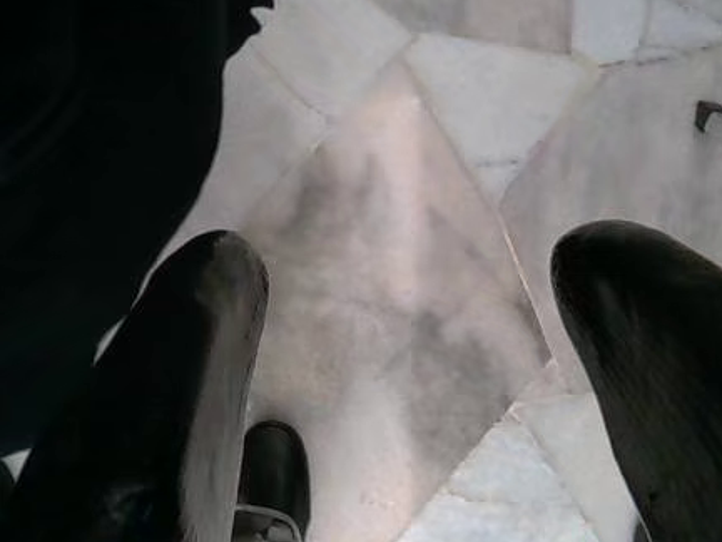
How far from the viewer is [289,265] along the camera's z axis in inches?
26.18

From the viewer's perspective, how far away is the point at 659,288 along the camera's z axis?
7.9 cm

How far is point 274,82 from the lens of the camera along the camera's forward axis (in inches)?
26.91

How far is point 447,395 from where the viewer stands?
0.66 meters

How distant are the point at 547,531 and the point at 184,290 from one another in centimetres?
65.5

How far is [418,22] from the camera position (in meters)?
0.70

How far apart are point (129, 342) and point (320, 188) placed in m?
0.61

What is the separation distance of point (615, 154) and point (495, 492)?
0.35 meters

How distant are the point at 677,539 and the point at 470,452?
60.3cm

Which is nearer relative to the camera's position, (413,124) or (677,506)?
(677,506)

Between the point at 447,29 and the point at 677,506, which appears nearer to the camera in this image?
the point at 677,506

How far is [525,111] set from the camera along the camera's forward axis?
696 millimetres

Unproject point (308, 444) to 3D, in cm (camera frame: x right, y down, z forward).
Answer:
(-5.1, 16.5, 64.6)

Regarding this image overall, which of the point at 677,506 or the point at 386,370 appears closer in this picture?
the point at 677,506

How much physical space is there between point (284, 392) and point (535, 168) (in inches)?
13.15

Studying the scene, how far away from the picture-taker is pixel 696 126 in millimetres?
706

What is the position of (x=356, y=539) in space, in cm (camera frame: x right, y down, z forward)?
(-0.5, 25.2, 64.1)

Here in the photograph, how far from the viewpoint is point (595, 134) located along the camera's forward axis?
0.70 meters

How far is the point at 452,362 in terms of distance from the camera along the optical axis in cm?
66.3

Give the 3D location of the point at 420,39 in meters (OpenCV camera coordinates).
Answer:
(0.060, -0.239, 0.697)

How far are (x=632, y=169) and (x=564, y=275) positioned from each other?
0.65 metres
